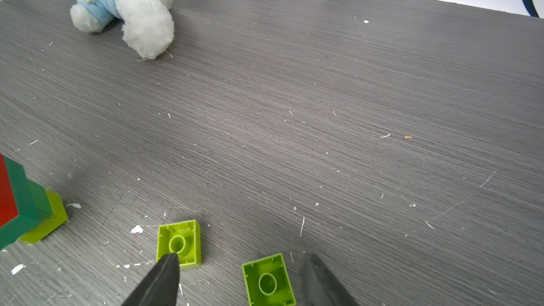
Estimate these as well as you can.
Aiming the end effector at the square lime brick at column 269, row 289 requires, in the camera image, a move down.
Only counting the approach direction, the square lime brick at column 269, row 289 is forward of the fingertip plane by 34 millimeters.
Laterally, the square lime brick at column 269, row 289 lies away from the gripper tips by 18 millimeters right.
